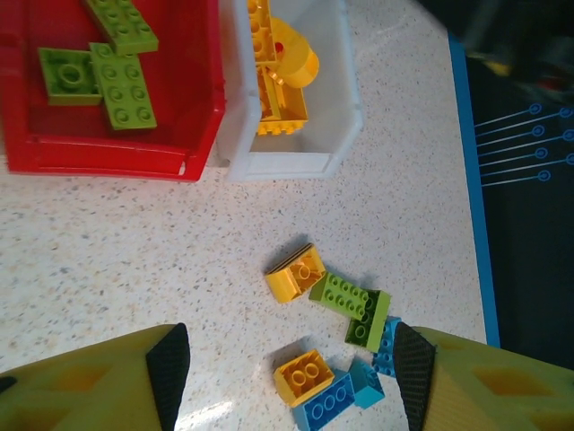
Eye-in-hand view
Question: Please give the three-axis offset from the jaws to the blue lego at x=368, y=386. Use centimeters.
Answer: 7.9 centimetres to the right / 24.6 centimetres down / 17.2 centimetres forward

